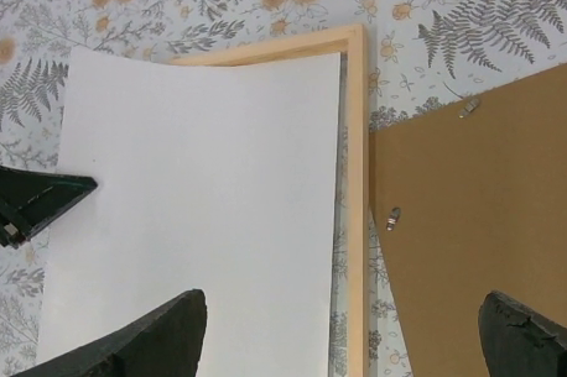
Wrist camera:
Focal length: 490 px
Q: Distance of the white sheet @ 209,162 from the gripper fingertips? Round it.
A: It measures 44 cm.
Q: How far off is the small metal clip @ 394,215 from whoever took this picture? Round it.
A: It's 47 cm away.
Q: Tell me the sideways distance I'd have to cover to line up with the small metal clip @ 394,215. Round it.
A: From here, 5 cm to the right.
